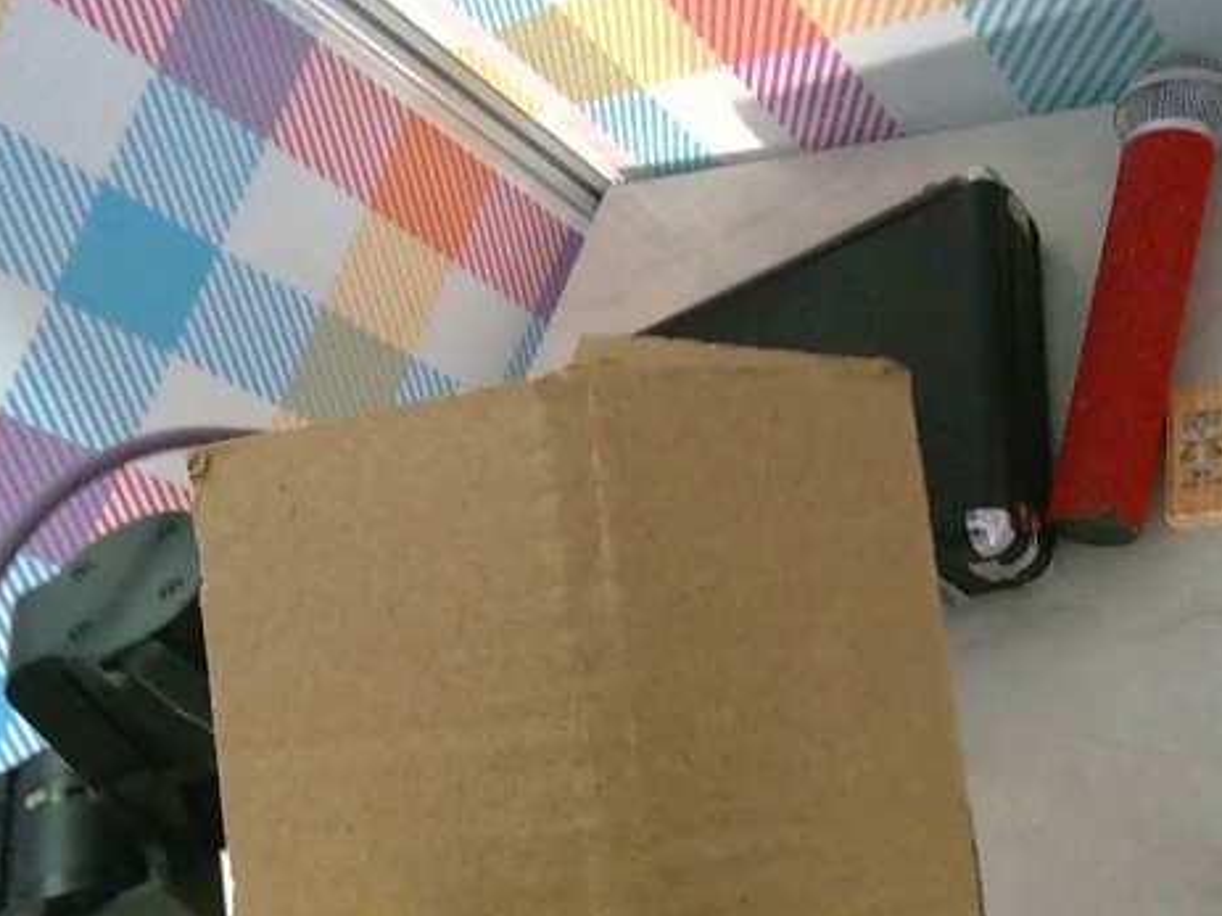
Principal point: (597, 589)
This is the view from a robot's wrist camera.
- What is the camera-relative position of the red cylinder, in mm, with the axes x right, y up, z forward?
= (221, 74, 438)
